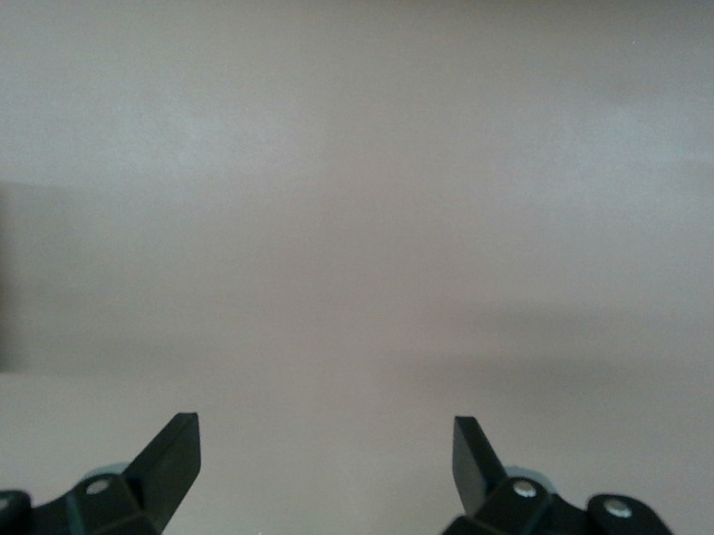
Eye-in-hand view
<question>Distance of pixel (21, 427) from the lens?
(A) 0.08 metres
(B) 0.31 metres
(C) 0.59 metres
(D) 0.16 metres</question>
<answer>(C)</answer>
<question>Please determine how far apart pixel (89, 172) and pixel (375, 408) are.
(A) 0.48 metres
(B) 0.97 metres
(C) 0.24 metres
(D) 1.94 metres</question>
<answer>(A)</answer>
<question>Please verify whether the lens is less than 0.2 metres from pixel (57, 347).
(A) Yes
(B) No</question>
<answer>(B)</answer>
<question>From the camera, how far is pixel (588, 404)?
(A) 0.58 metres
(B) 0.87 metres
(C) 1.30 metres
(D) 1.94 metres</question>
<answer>(A)</answer>
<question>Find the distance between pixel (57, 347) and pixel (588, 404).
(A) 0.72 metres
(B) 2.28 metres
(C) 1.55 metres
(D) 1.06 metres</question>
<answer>(A)</answer>
